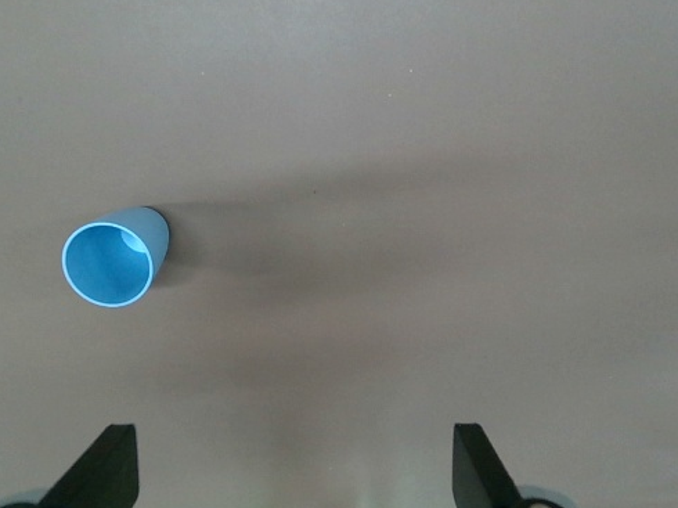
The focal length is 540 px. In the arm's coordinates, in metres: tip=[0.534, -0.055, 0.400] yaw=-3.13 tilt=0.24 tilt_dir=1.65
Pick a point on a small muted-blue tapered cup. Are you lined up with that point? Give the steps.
Small muted-blue tapered cup: pixel (112, 258)
Spot straight below the gripper: (312, 166)
Offset right in the image ≈ -0.202 m
Offset up in the image ≈ -0.080 m
Image right, in the arm's axes = (cos(yaw), sin(yaw)) = (cos(-3.13), sin(-3.13)) = (-1.000, -0.012)
Image up, in the arm's axes = (-sin(yaw), cos(yaw)) = (0.012, -1.000)
Move = offset right · image right + offset up · image up = -0.202 · (-1.000, -0.012) + (-0.080) · (0.012, -1.000) = (0.201, 0.082) m
Target = tip + move = (0.534, -0.055) + (0.201, 0.082) = (0.735, 0.027) m
Distance to move = √(0.201² + 0.082²) = 0.217 m
Lined up (within 0.02 m)? 0.217 ≥ 0.02, so no
